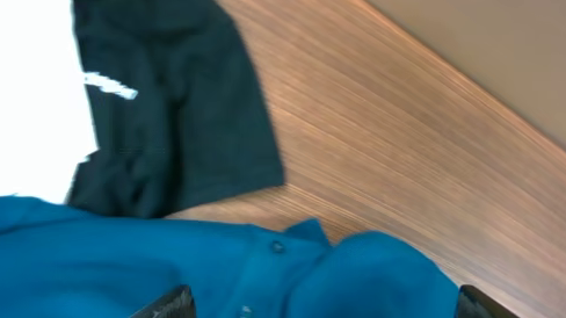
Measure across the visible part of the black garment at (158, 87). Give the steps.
Actual span: about 14.8 cm
Edges: (87, 89), (258, 86)
Span in the image = sqrt((258 - 87)^2 + (89 - 86)^2) = 171 px
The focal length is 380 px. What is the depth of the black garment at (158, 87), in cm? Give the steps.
Distance from the camera = focal length * actual span / span in the image = 380 * 14.8 / 171 = 32.9 cm
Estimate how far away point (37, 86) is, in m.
0.30
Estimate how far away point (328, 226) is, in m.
0.38
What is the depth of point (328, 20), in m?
0.43
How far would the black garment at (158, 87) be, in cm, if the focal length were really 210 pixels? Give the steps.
Distance from the camera = focal length * actual span / span in the image = 210 * 14.8 / 171 = 18.2 cm
